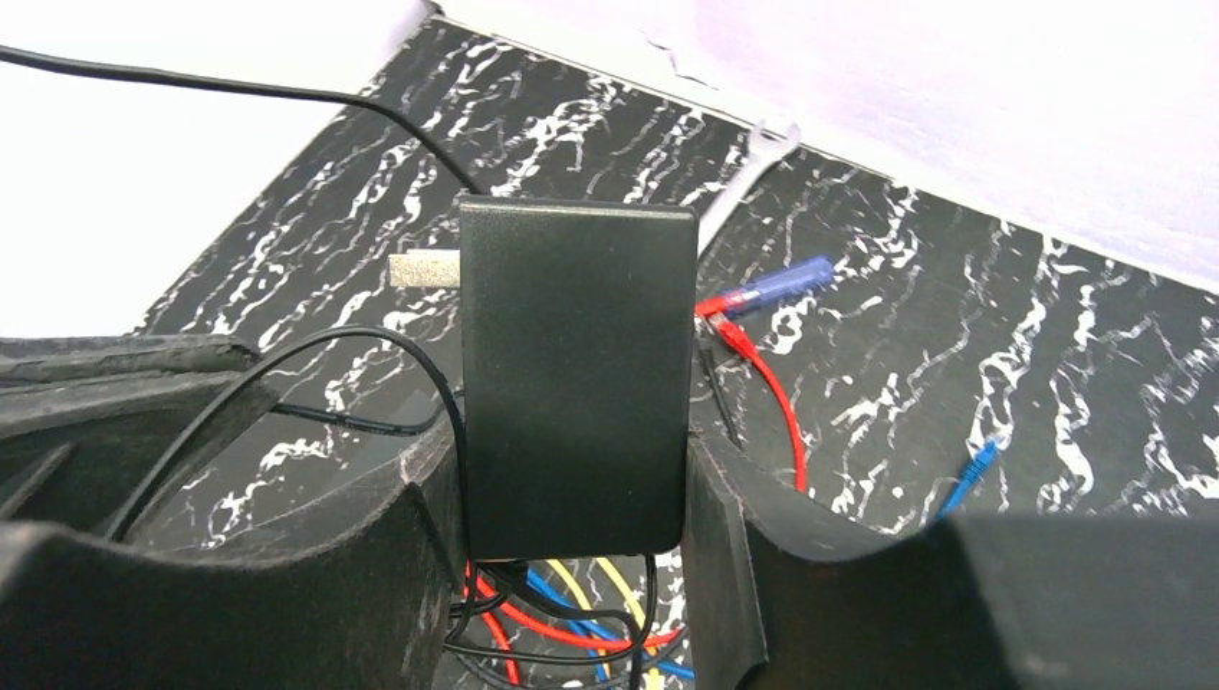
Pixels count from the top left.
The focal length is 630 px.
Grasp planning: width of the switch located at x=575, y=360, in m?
0.043

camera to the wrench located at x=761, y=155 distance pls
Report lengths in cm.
58.1

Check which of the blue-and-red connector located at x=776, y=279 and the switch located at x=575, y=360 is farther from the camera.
blue-and-red connector

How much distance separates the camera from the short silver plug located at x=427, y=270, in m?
0.121

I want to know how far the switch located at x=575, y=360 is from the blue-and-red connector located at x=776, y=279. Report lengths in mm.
424

